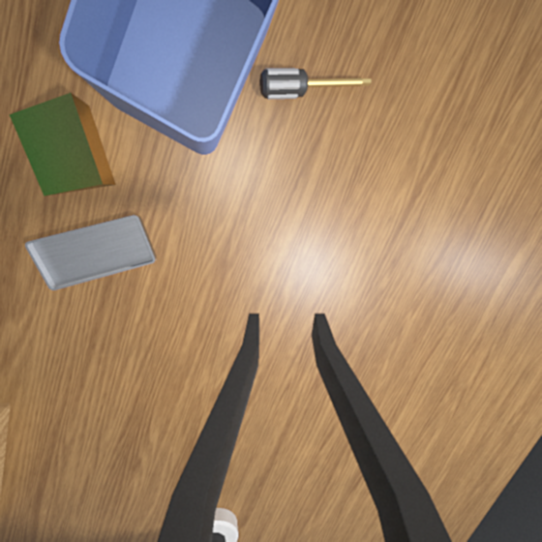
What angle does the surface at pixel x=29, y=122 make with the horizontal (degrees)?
28°
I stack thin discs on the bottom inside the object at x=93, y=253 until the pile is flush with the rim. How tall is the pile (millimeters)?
8 mm
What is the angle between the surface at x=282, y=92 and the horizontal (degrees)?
53°
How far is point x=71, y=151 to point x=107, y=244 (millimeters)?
87 mm
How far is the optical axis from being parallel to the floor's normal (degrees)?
21°
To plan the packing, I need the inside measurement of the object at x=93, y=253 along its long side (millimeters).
100 mm
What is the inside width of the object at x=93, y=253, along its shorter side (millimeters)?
47 mm
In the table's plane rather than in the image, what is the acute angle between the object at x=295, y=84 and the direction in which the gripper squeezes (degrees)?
6°
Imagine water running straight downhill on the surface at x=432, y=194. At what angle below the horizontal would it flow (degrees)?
0°
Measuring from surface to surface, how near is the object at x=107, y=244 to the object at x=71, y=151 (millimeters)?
31 mm
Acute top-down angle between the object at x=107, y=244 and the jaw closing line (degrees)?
14°
